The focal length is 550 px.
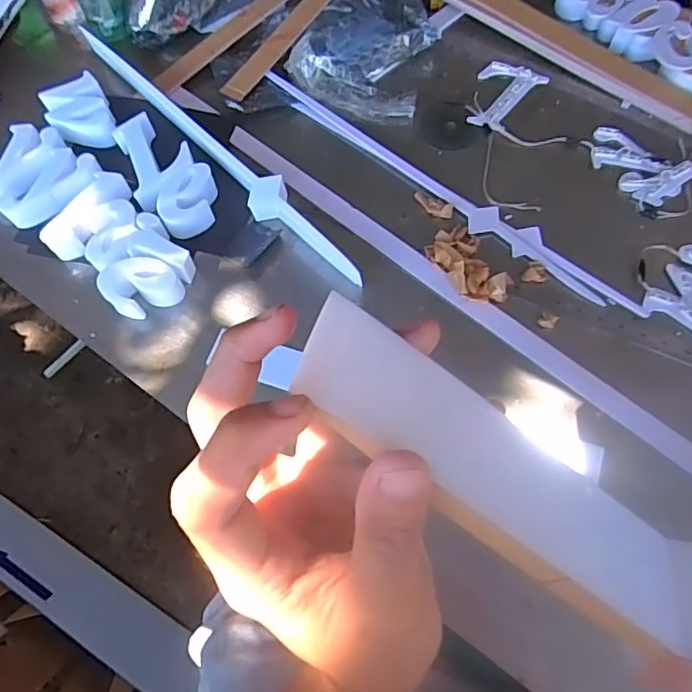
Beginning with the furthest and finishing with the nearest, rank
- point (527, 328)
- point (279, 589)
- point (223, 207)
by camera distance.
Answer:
point (223, 207) → point (527, 328) → point (279, 589)

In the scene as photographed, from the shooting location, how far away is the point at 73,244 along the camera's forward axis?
2.274ft

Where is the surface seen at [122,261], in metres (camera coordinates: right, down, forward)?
(-0.277, -0.104, 0.674)

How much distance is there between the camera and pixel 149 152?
0.750 meters

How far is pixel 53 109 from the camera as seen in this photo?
2.604ft

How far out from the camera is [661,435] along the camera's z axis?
599 millimetres

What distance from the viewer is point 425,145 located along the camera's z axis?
2.557ft

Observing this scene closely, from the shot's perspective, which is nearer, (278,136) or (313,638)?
(313,638)

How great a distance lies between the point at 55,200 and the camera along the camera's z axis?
73.3cm

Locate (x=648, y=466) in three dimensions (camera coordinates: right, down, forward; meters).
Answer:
(0.322, 0.129, 0.591)

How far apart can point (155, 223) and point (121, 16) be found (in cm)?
41.1

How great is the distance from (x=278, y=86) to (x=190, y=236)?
28.0cm

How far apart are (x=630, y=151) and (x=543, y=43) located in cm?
24.5

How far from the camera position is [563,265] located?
2.362 feet

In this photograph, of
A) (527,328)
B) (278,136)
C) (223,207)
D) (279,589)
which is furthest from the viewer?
(278,136)

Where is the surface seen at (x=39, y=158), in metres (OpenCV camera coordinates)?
(-0.429, -0.262, 0.759)

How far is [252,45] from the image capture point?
0.857m

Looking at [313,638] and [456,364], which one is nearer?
[313,638]

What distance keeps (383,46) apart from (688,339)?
1.950 feet

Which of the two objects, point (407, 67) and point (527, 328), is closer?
point (527, 328)

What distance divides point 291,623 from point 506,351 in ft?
1.753

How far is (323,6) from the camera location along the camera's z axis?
33.91 inches

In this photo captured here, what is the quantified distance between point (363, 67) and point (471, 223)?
1.034 feet
